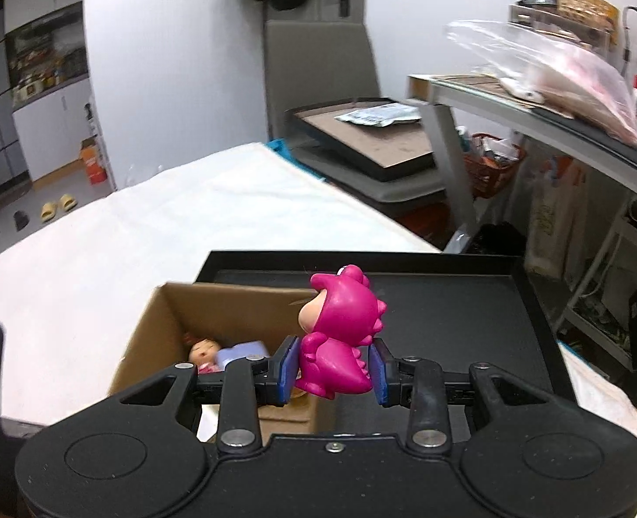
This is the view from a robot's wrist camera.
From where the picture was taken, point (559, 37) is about 35 cm away.
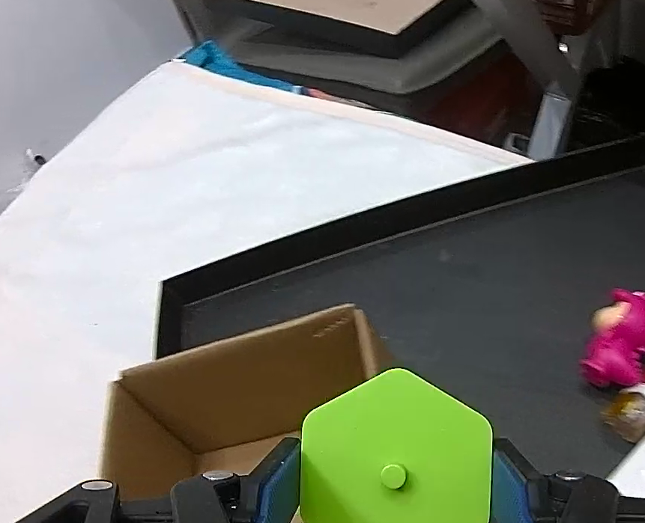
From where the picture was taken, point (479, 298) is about 36 cm away.
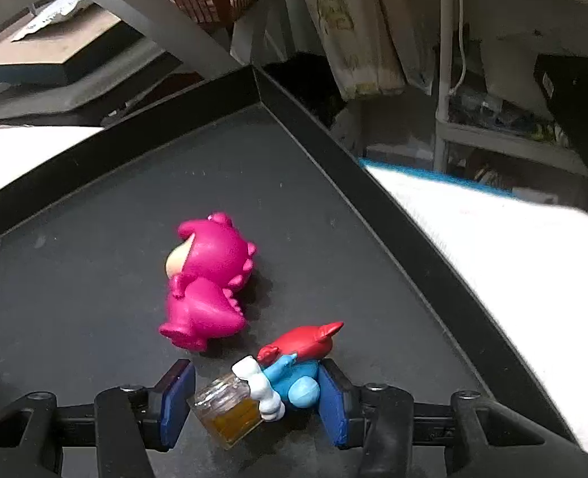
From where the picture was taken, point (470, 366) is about 16 cm away.
